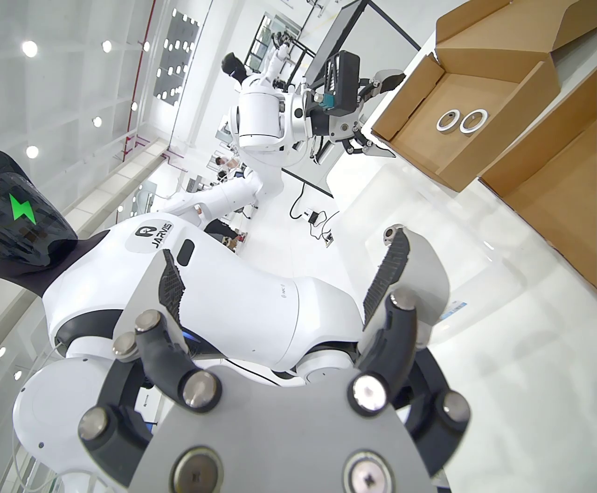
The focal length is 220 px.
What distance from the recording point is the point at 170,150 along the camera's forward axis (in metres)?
6.40

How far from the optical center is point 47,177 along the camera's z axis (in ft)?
13.16

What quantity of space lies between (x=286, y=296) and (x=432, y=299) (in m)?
0.44

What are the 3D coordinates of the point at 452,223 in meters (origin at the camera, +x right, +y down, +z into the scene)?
(0.291, -0.025, 0.375)

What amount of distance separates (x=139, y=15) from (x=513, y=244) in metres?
6.85

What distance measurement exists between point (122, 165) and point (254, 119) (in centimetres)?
678.0

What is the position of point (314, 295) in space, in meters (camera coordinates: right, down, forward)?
(0.066, 0.135, 0.526)

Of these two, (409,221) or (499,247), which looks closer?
(499,247)

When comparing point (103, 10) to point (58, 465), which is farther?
point (103, 10)

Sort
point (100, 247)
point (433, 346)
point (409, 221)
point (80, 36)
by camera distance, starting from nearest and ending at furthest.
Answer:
point (433, 346), point (100, 247), point (409, 221), point (80, 36)

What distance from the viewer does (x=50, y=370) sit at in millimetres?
272

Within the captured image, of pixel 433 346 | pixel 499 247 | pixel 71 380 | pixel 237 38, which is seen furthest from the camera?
pixel 237 38

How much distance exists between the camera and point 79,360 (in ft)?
0.95

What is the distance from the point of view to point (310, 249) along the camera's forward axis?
2162 mm

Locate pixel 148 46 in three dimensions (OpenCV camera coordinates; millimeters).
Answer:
(-3108, -4383, 4880)

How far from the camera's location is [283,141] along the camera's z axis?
1.306 feet

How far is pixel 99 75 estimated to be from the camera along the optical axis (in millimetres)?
4112

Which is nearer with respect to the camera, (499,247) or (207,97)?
(499,247)

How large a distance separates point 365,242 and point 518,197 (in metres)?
0.30

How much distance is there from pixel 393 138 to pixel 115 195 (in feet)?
19.97

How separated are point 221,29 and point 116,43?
2293 millimetres

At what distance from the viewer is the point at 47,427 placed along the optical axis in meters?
0.22

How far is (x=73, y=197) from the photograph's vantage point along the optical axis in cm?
481.3
